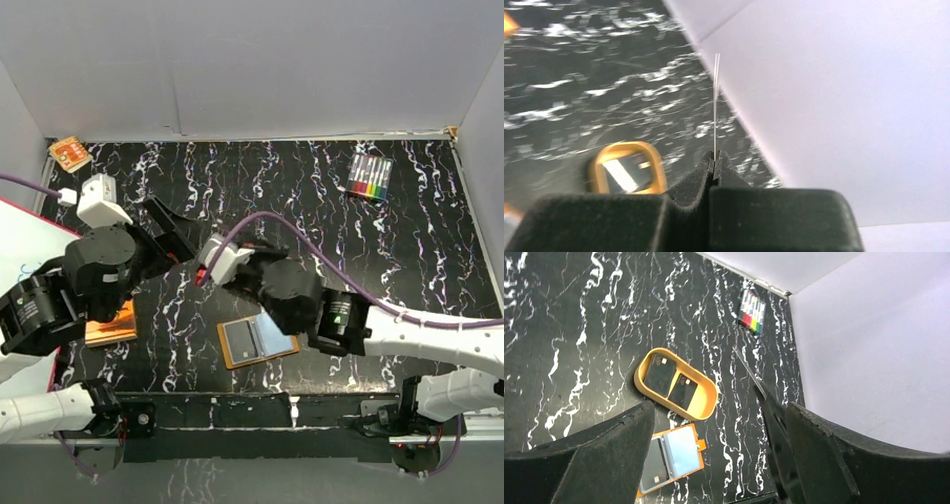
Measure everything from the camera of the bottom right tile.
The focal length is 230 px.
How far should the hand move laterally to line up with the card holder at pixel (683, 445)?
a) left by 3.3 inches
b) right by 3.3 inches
a)
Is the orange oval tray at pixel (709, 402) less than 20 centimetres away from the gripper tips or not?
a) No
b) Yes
a)
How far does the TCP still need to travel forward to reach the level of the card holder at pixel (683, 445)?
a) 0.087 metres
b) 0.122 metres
b)
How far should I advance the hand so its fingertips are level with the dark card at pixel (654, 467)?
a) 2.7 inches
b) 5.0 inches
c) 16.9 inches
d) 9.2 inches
a)
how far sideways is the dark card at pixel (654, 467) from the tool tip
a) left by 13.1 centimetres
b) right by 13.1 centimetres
a)
